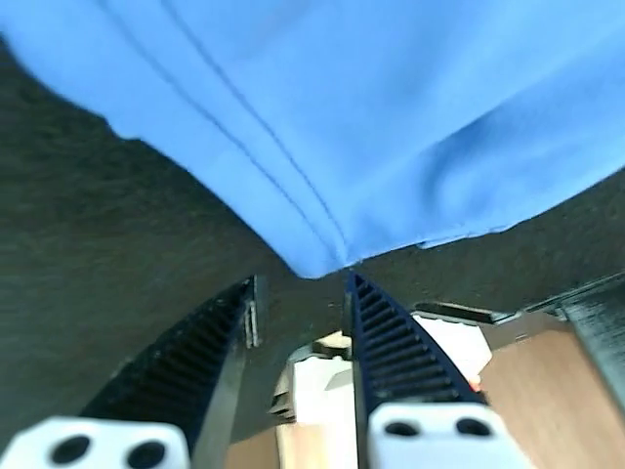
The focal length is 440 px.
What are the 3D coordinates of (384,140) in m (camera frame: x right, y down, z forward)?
(0.022, -0.024, 0.119)

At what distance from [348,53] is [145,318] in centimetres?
12.1

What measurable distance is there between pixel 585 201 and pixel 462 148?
65 mm

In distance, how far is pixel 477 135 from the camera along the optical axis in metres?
0.13

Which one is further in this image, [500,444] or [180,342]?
[180,342]

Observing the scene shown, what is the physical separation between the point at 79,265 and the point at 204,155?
0.202ft

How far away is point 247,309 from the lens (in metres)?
0.12

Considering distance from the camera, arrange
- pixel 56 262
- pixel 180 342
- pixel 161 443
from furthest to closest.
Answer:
1. pixel 56 262
2. pixel 180 342
3. pixel 161 443

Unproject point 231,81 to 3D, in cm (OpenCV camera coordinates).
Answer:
(-1.6, -3.4, 10.3)

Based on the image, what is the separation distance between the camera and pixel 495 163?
0.13 m

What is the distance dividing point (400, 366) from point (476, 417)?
0.02 metres

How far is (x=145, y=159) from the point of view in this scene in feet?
0.38

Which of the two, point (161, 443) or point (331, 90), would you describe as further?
point (331, 90)

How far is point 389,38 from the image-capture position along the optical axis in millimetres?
101

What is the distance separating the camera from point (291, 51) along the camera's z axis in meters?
0.10

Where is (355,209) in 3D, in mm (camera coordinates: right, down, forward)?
(17, -6, 137)

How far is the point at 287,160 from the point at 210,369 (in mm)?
56

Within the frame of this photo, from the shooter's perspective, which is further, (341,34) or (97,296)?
(97,296)

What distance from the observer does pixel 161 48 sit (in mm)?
96

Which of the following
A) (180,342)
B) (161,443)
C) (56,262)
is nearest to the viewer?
(161,443)

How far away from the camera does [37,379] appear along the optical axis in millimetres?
191

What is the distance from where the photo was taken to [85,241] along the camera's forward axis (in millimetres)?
134
